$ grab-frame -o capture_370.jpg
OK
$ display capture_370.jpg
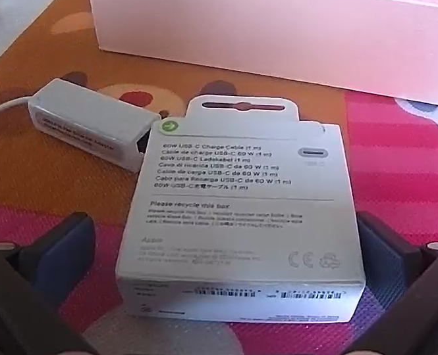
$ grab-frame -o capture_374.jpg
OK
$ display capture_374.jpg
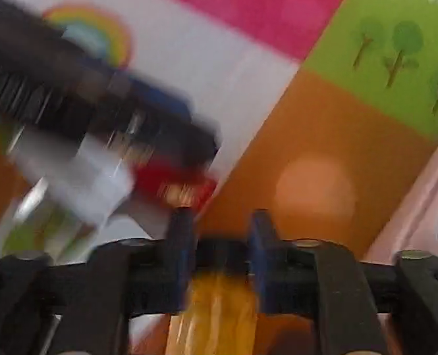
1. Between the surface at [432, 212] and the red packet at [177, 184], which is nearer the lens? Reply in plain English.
When the red packet at [177, 184] and the surface at [432, 212] are compared by distance to the camera, the closer is the surface at [432, 212].
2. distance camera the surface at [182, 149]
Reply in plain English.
The image puts the surface at [182, 149] at a depth of 6.3 in.
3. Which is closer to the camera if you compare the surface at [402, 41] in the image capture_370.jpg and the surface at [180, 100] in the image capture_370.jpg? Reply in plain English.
The nearer to the camera, of the surface at [402, 41] in the image capture_370.jpg and the surface at [180, 100] in the image capture_370.jpg, is the surface at [402, 41] in the image capture_370.jpg.
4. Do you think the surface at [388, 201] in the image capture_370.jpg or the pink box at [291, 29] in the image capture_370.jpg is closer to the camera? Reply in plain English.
From the camera's viewpoint, the closer of the surface at [388, 201] in the image capture_370.jpg and the pink box at [291, 29] in the image capture_370.jpg is the surface at [388, 201] in the image capture_370.jpg.
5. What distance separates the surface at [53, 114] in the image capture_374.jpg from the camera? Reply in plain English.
The surface at [53, 114] in the image capture_374.jpg sits 4.3 in from the camera.
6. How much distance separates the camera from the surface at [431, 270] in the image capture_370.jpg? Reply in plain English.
Measured from the camera, the surface at [431, 270] in the image capture_370.jpg is 3.4 in away.
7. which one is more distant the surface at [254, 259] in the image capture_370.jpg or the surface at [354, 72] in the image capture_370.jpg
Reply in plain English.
Ranking the surface at [254, 259] in the image capture_370.jpg and the surface at [354, 72] in the image capture_370.jpg by depth, the farther comes out as the surface at [354, 72] in the image capture_370.jpg.
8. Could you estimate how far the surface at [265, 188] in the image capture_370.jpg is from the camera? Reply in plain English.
Looking through the camera, the surface at [265, 188] in the image capture_370.jpg is about 5.8 in away.
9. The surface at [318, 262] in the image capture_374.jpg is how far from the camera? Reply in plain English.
The range from the camera to the surface at [318, 262] in the image capture_374.jpg is 3.6 in.
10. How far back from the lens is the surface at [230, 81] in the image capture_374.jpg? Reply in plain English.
The camera depth at the surface at [230, 81] in the image capture_374.jpg is 8.8 in.
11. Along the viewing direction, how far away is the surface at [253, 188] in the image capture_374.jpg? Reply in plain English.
The z-distance from the camera to the surface at [253, 188] in the image capture_374.jpg is 8.0 in.
